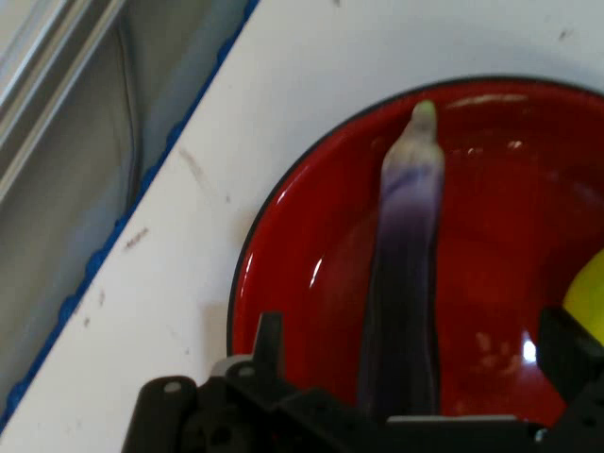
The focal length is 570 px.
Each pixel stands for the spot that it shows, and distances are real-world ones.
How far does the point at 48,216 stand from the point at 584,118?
522 mm

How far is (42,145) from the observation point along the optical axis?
438mm

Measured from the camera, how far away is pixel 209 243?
32.2cm

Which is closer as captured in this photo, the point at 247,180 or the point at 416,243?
the point at 416,243

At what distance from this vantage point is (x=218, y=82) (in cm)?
33.7

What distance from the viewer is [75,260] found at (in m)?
0.681

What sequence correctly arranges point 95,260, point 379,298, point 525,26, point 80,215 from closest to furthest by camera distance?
point 379,298 → point 525,26 → point 95,260 → point 80,215

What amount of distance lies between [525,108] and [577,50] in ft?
0.195

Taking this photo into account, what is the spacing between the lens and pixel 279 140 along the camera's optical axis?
32.3cm

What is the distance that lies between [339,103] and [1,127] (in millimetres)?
233

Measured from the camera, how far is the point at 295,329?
300mm

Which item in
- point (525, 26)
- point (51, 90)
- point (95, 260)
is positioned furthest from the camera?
point (95, 260)

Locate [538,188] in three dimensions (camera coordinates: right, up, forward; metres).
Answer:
(0.117, 0.019, 0.286)

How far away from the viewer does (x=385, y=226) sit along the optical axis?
27.3cm

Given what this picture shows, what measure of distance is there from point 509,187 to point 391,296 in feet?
0.281

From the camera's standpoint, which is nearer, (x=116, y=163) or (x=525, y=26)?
(x=525, y=26)

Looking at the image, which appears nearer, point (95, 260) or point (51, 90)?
point (51, 90)

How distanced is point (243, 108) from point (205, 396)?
23.1 centimetres

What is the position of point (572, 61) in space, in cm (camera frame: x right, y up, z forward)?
(13.9, 8.5, 29.8)

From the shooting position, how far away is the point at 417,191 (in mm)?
268

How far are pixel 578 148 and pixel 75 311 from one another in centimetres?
28.3

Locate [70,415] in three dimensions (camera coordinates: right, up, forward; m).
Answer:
(-0.130, -0.106, 0.322)

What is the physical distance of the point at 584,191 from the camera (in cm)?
28.0
